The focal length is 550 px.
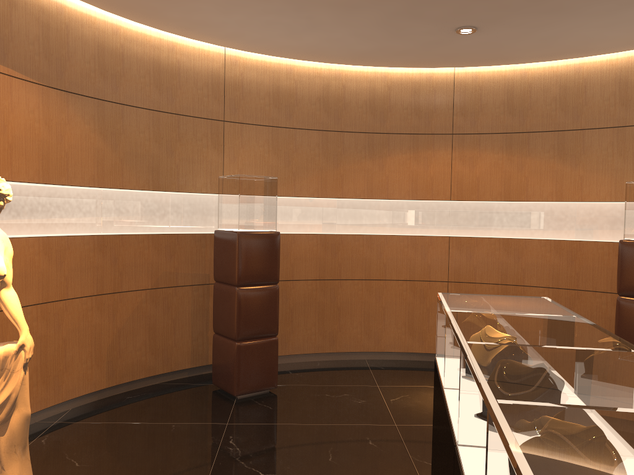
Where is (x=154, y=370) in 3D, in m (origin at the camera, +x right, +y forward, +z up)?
(-1.54, 5.21, -1.26)

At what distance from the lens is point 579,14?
14.5ft

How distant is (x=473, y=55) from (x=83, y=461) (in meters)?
4.96

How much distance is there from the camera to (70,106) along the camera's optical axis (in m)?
4.40

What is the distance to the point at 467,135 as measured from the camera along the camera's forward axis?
20.1 ft

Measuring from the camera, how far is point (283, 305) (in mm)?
6024

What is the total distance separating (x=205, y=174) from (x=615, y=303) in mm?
4310

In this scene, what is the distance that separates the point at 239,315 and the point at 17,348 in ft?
6.69

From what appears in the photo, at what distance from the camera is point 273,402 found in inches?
190

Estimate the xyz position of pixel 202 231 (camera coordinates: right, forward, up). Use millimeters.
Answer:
(-1147, 5515, 65)

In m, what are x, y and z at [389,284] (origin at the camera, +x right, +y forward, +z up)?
(0.83, 6.27, -0.53)

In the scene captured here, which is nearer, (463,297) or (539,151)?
(463,297)

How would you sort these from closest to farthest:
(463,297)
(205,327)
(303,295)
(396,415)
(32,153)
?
1. (463,297)
2. (32,153)
3. (396,415)
4. (205,327)
5. (303,295)

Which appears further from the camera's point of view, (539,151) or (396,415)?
(539,151)

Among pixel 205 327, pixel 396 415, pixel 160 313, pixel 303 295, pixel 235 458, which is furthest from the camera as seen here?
pixel 303 295

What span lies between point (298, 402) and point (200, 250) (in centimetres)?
178

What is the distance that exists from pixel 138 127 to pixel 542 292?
4443 mm

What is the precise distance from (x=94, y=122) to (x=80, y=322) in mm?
1673

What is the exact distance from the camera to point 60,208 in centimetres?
435

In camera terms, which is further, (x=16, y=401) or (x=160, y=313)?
(x=160, y=313)

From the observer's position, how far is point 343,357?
6.31 meters

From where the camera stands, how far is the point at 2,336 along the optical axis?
389 cm

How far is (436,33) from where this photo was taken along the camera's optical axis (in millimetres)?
4936
